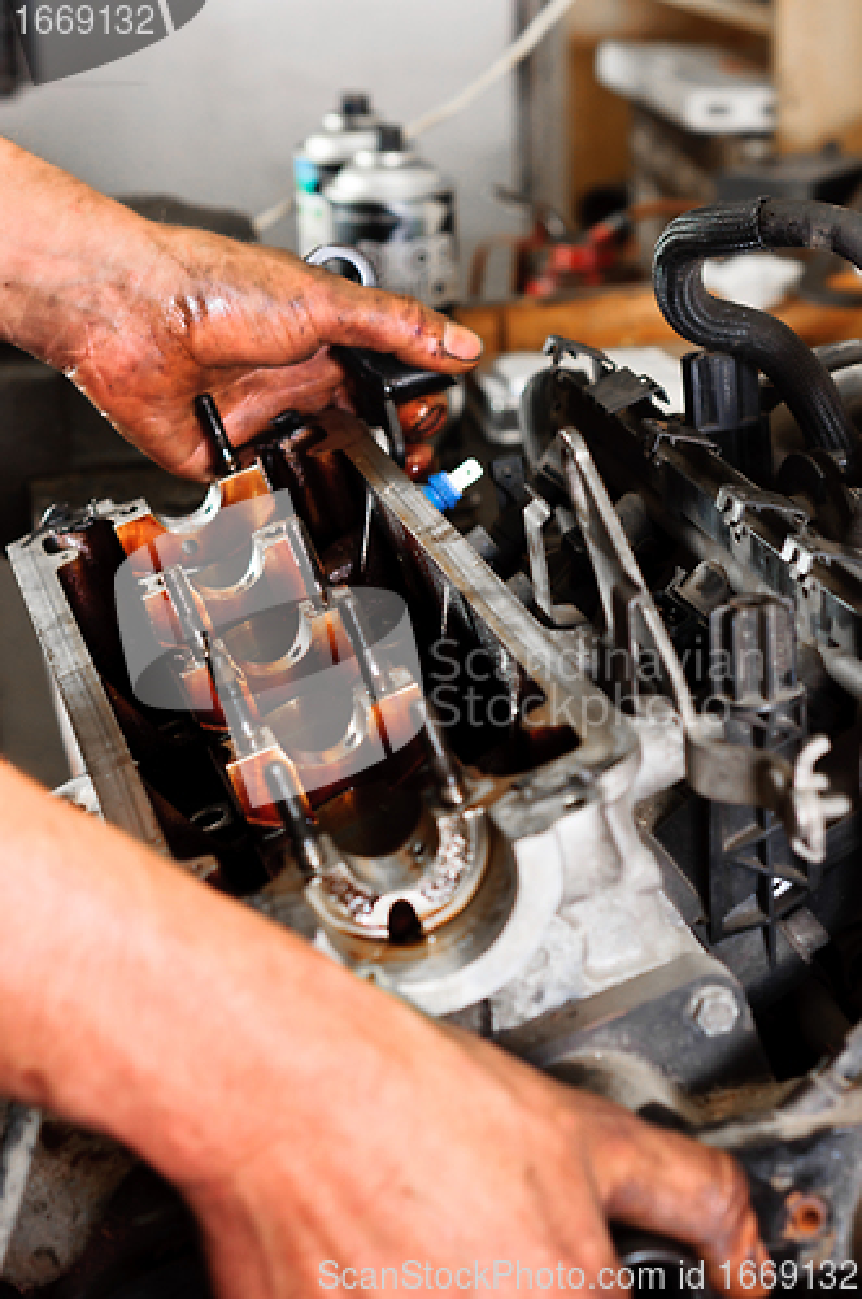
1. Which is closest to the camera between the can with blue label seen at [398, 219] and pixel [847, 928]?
pixel [847, 928]
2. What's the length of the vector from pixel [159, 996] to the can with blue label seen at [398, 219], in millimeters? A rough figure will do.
588
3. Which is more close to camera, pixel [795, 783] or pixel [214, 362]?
pixel [795, 783]
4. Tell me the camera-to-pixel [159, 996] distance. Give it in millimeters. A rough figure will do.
462
